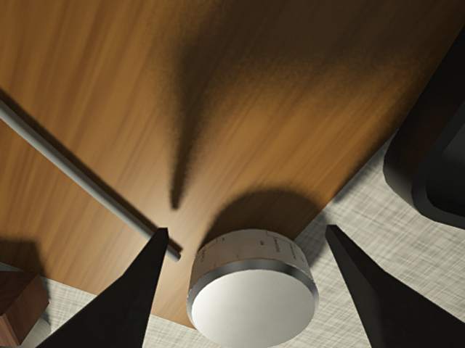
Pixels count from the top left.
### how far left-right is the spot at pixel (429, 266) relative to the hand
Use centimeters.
14.2 cm to the right

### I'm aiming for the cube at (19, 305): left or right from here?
Left

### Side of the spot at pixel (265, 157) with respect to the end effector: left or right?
Right

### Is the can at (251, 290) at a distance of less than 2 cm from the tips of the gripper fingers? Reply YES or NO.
NO

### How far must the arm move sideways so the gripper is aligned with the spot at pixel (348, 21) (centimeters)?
4.5 cm to the right

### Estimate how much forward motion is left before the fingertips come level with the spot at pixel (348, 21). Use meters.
~0.014 m

